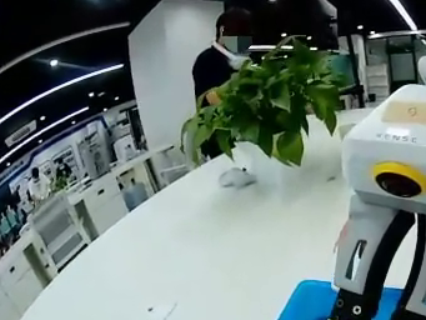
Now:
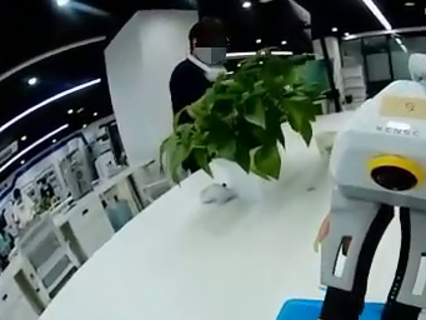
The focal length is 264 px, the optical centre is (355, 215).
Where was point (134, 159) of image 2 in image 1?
[153, 144]
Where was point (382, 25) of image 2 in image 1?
[408, 25]
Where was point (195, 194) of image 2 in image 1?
[214, 177]
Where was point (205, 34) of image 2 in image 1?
[231, 24]
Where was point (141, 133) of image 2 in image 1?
[161, 118]
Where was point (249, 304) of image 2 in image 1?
[261, 286]
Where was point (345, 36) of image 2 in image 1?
[370, 35]
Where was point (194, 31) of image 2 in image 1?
[221, 20]
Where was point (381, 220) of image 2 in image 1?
moved
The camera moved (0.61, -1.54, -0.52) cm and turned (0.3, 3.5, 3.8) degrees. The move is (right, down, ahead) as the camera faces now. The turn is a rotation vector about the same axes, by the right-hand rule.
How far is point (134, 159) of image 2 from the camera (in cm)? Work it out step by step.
Same point in image 1: (153, 144)
Lens distortion: too large to triangulate
Estimated depth ≈ 228.2 cm
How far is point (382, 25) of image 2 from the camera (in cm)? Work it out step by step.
Same point in image 1: (408, 25)
Lens distortion: too large to triangulate
Estimated depth ≈ 475.5 cm
